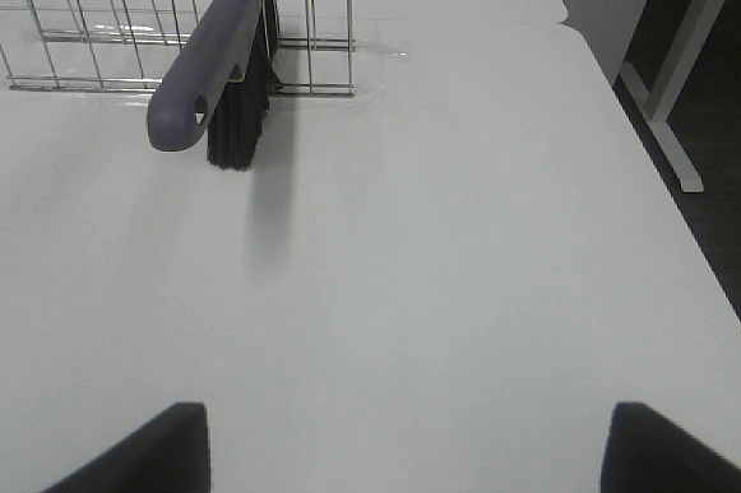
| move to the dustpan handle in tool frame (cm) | left by 11.1 / up by 6.2 / forward by 31.5 |
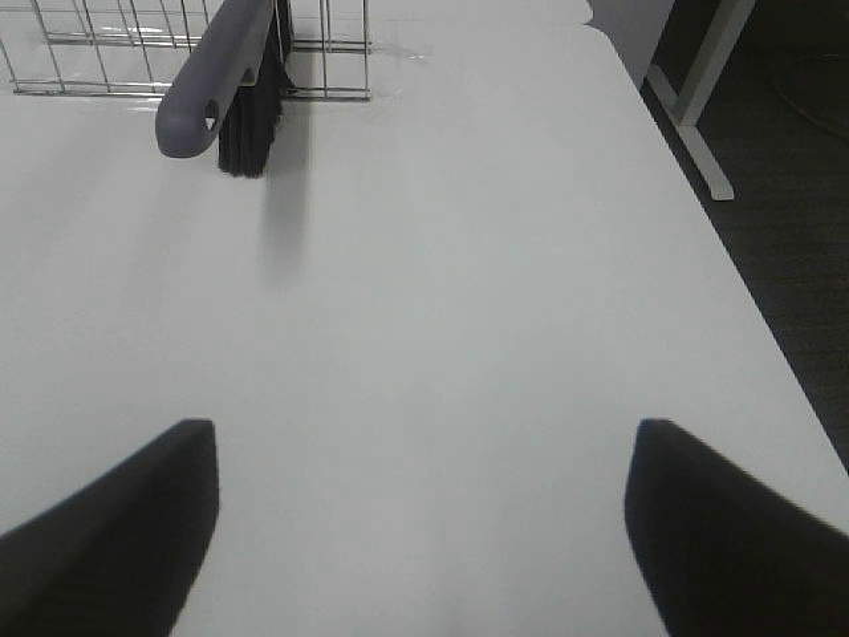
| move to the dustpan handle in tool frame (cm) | left by 11.0 / up by 6.2 / forward by 31.6 |
